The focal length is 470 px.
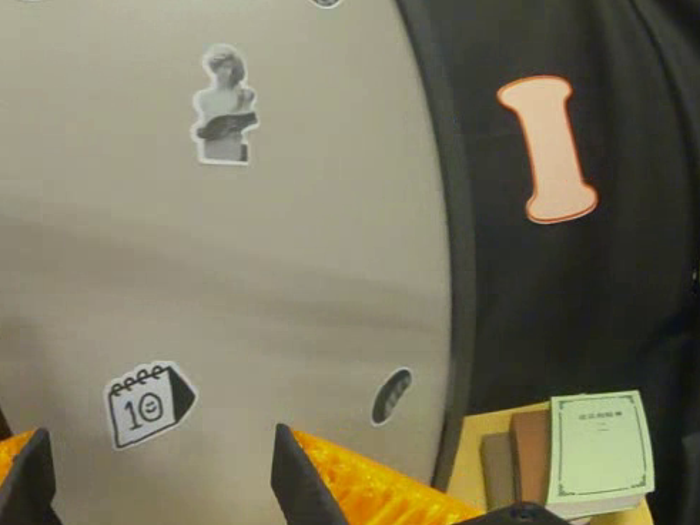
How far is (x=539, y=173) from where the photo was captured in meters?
0.83

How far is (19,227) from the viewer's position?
14.5 centimetres

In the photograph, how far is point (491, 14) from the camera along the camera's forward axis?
2.517ft

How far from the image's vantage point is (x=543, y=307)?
34.54 inches

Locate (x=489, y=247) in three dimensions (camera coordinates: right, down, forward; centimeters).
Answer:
(27.3, -2.9, 84.6)

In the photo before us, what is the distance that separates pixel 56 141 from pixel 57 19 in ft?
0.23

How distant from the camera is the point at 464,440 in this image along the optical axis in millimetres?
788

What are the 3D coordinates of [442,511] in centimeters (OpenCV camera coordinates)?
(3.2, 7.1, 10.2)

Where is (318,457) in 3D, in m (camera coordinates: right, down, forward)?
(-0.005, 0.067, 0.130)

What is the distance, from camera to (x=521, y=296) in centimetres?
87.1

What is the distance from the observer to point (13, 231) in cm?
14.3

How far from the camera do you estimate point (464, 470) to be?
0.70 m

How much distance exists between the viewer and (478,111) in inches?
31.34
